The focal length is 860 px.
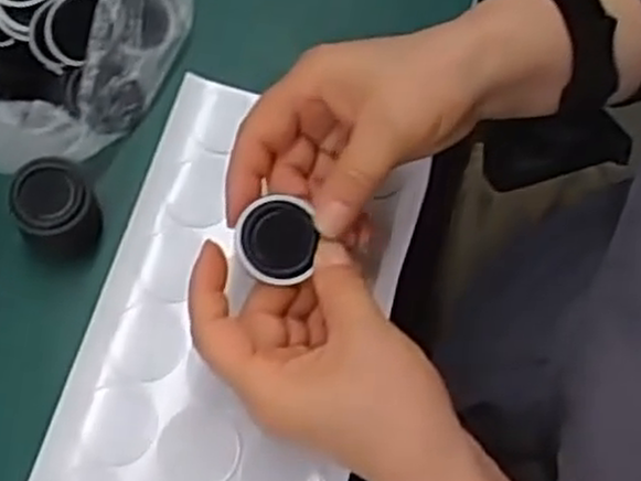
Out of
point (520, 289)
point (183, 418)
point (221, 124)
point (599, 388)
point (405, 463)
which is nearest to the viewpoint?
point (405, 463)

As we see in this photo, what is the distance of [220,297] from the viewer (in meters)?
0.36

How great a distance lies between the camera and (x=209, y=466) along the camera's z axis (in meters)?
0.40

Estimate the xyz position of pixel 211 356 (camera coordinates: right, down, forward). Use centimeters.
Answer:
(-4.4, 4.7, 34.7)

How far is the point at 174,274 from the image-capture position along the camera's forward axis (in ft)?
1.40

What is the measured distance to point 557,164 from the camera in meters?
0.43

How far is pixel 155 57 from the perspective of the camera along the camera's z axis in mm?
456

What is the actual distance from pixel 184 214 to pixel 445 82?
148 mm

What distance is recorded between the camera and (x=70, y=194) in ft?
1.30

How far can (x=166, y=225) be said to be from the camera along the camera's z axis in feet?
1.42

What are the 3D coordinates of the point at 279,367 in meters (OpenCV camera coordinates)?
(-0.016, 0.050, 0.339)

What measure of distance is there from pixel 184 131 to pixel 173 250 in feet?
0.22

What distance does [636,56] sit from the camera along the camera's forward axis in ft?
1.37

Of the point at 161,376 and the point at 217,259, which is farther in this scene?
the point at 161,376

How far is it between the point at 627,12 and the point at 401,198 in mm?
136

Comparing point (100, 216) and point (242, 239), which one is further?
point (100, 216)

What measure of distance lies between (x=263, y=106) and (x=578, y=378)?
184 mm

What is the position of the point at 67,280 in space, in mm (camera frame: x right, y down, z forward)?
(-131, 21, 439)

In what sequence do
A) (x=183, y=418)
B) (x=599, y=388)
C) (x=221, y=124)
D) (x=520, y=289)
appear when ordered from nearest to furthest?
(x=599, y=388)
(x=183, y=418)
(x=221, y=124)
(x=520, y=289)

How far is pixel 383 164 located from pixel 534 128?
0.347ft

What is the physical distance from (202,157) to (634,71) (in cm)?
21.7

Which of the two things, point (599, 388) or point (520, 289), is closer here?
point (599, 388)

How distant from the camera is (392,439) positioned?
333 mm
